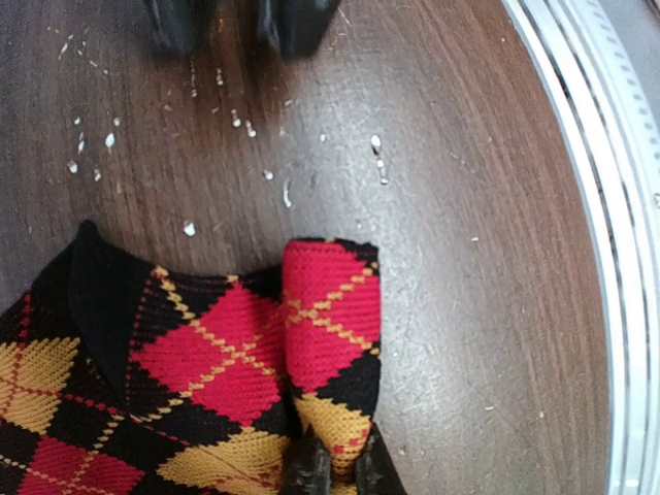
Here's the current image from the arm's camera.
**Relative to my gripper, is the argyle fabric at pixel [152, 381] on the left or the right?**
Left

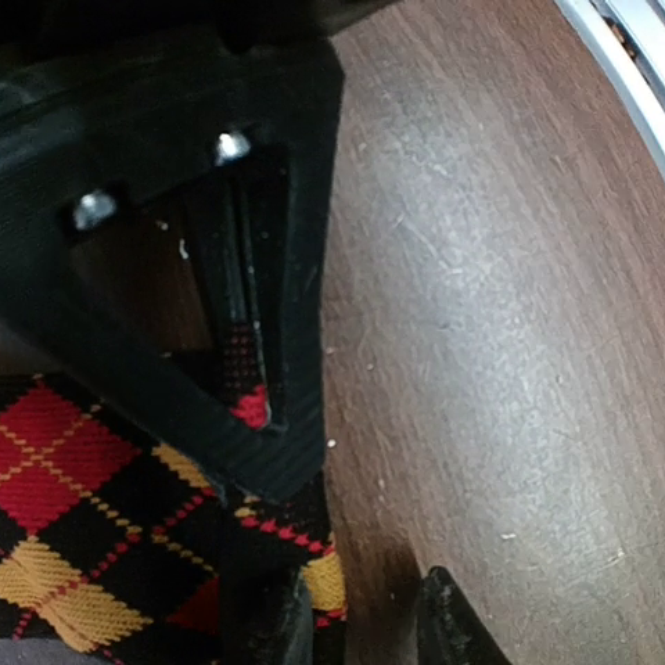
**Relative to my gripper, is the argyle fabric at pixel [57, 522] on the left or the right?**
Left

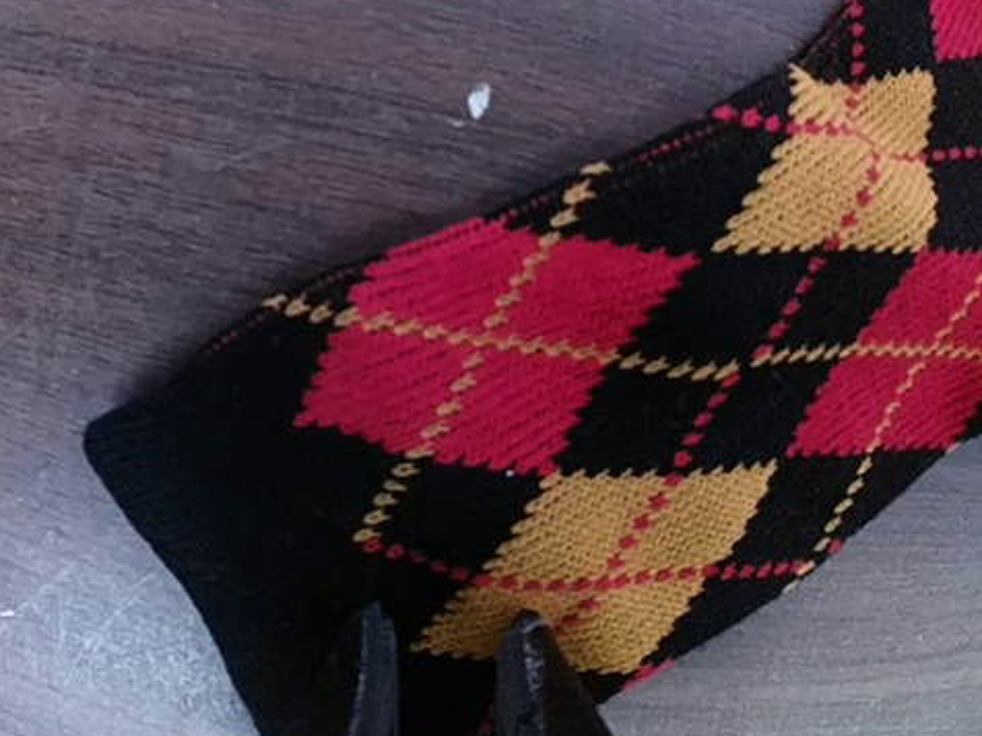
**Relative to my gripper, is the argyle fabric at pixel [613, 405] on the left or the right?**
Right

